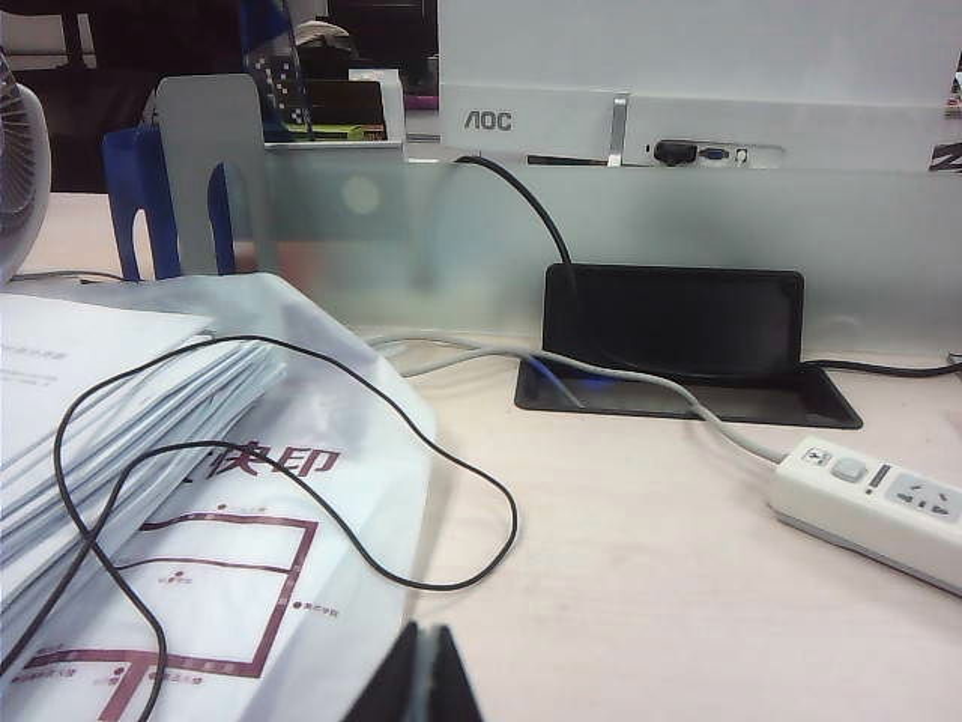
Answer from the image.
Should the jaws be shifted right to match up with the power strip at column 874, row 507?
A. No
B. Yes
B.
what's the forward distance to the grey button at column 850, row 470 from the fingertips along the tool axis
A. 128 centimetres
B. 44 centimetres
C. 75 centimetres
D. 26 centimetres
D.
What is the depth gap between the gripper fingertips and the power strip at column 874, row 507, along the approach direction only?
A. 22 centimetres
B. 12 centimetres
C. 42 centimetres
A.
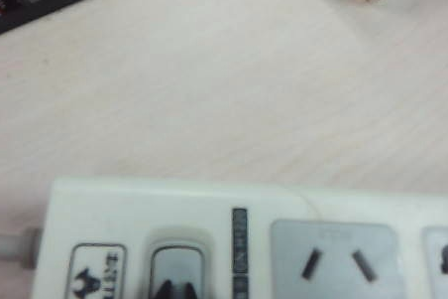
Should the jaws be shifted right to match up with the power strip at column 288, row 267?
A. No
B. Yes
B.
